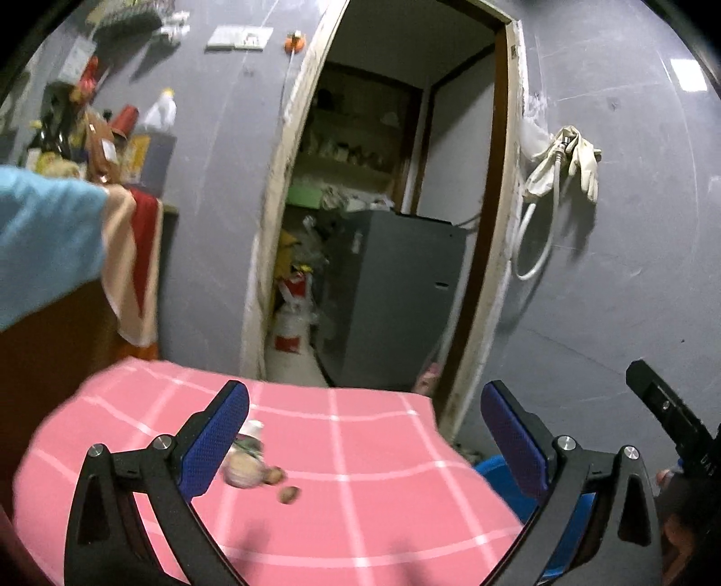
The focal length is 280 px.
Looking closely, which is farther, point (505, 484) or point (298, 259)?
point (298, 259)

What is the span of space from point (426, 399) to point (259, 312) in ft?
1.489

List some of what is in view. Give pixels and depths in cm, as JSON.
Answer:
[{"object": "pale crumpled wrapper", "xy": [241, 471], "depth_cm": 19.3}, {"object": "pink checked tablecloth", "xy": [361, 487], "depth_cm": 22.6}]

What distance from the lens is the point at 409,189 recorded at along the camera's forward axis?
6.061 feet

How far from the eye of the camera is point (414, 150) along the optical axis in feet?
5.860

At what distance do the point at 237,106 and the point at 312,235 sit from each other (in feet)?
3.647

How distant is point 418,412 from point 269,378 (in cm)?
108.7

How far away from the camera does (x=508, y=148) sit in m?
0.759

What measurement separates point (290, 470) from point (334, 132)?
2.047 m

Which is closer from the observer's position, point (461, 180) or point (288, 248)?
point (461, 180)

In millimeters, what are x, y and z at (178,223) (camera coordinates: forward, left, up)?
(527, 435, 190)

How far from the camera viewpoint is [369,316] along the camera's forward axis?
3.684 ft

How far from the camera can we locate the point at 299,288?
5.148ft

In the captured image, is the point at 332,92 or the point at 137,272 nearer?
the point at 137,272

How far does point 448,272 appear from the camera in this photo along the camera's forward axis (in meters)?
1.211

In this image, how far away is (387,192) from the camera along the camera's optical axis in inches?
76.27

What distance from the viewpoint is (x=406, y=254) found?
3.648ft

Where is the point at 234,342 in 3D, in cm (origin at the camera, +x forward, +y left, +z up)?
(65.0, 32.7, -10.0)
